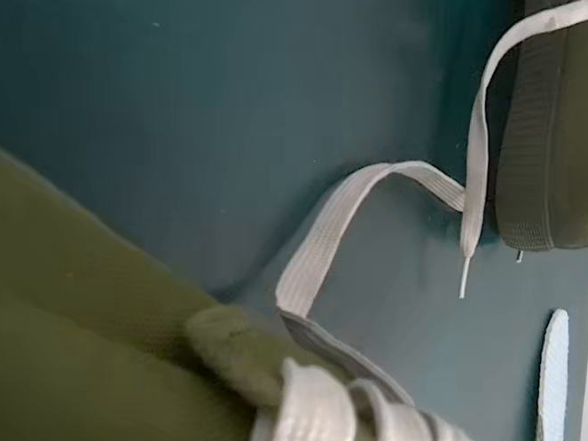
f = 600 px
**What's the depth to point (473, 303)? Reply in plain English.**
Maybe 31.7 cm.

**How much further away from here is point (568, 285) than point (42, 160)? Reply in plain English.**
Close to 36.7 cm.

**How far does point (105, 130) lie from the point of view of this shot? Reply in plain English.**
Close to 14.2 cm.

